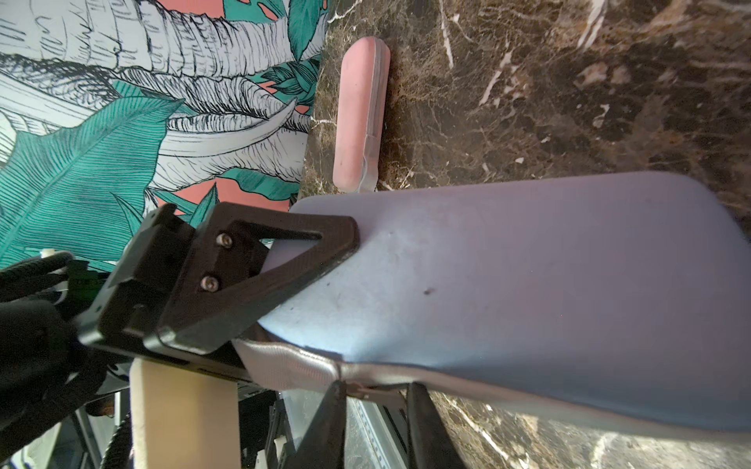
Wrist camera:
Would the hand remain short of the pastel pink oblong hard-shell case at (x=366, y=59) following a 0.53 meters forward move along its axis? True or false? false
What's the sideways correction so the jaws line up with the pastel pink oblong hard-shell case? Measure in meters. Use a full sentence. Relative to the jaws, the side-to-side position of the pastel pink oblong hard-shell case is 0.010 meters to the left.
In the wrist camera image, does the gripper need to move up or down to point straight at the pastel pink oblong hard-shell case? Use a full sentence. The gripper, to aim squarely at the pastel pink oblong hard-shell case, must move in the image up.
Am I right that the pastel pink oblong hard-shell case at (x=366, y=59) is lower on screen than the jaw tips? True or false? False.
